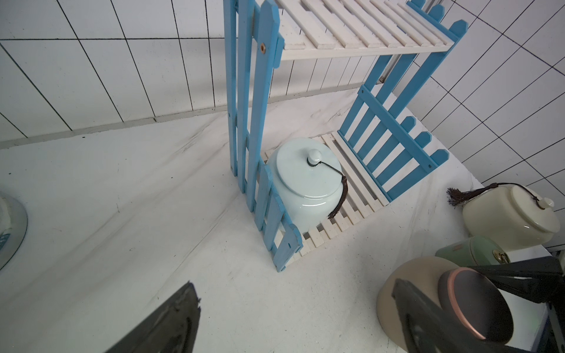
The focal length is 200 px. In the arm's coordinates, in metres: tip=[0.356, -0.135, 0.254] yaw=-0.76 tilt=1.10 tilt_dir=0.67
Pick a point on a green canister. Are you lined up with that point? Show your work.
Green canister: pixel (467, 253)
Where the gripper would land if it went straight down: (248, 314)
Gap right in the picture ≈ 0.369 m
Gap up in the picture ≈ 0.085 m
Picture right, in the arm's axes = (cos(yaw), sin(yaw)) = (cos(-0.76), sin(-0.76)) = (0.725, -0.689)
Picture up, in the arm's axes = (-sin(yaw), cos(yaw)) = (0.689, 0.725)
Move = gap right * picture right + gap up * picture up = 0.369 * (0.725, -0.689) + 0.085 * (0.689, 0.725) = (0.326, -0.193) m
Goal = tip + move = (0.356, -0.135) + (0.326, -0.193) = (0.682, -0.328) m
Length of the move = sqrt(0.326^2 + (-0.193)^2) = 0.379 m
Lined up (within 0.02 m)? 0.379 >= 0.02, so no
